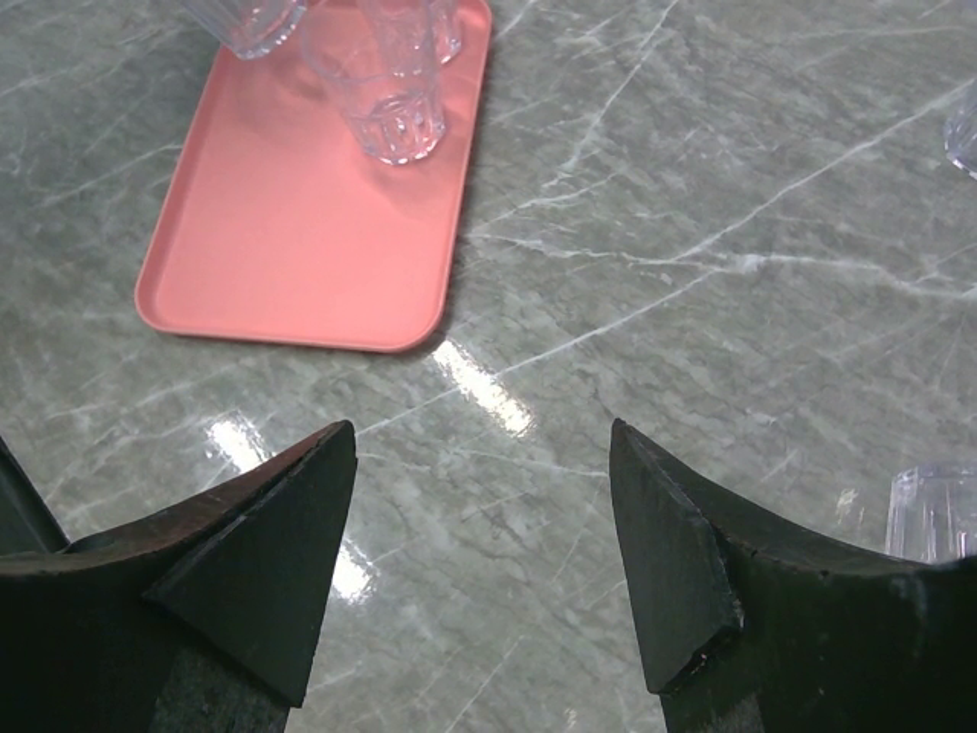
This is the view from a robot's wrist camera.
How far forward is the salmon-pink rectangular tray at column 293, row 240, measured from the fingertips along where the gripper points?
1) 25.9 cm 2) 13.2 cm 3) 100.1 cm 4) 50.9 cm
1) 25.9 cm
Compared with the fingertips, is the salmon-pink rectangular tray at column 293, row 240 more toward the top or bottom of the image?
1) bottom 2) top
2) top
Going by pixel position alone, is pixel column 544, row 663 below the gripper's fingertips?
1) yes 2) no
1) yes
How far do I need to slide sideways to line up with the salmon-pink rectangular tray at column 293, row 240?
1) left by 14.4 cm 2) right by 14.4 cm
1) left by 14.4 cm
